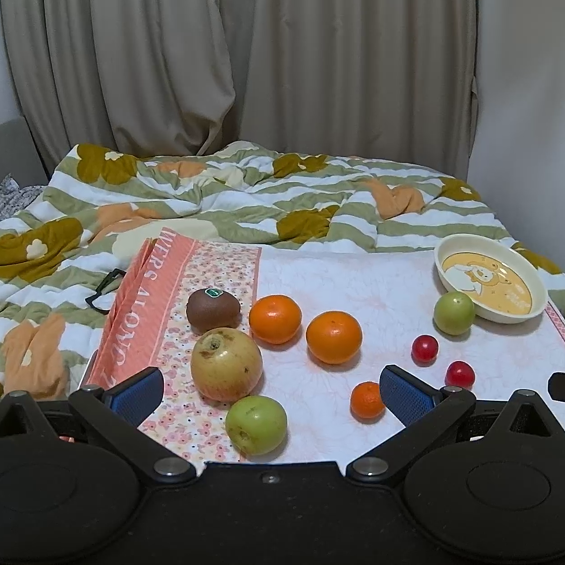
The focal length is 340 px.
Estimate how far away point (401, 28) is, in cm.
103.6
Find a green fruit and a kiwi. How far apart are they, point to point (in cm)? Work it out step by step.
Green fruit: at (257, 421), depth ≈ 26.5 cm
Kiwi: at (211, 307), depth ≈ 38.4 cm
Offset in the image plane ≈ 10.6 cm
Depth offset = 38.4 − 26.5 = 11.9 cm
Distance = √(offset in the image plane² + depth offset²) = √(10.6² + 11.9²) = 15.9 cm
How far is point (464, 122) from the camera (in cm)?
121.4
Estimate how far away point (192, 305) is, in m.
0.387
